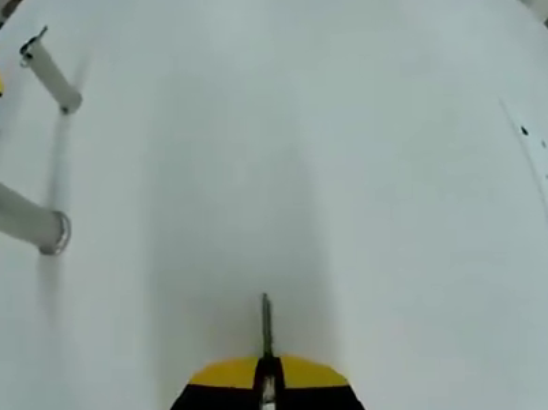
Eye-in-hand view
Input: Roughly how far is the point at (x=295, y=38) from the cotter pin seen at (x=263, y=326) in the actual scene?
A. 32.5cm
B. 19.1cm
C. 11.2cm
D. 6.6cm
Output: B
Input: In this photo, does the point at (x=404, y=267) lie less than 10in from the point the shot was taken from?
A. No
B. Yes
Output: B
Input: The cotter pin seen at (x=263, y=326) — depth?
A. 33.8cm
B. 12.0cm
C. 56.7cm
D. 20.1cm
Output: B
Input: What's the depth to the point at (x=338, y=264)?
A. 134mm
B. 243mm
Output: A
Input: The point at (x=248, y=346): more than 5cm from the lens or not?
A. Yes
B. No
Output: A
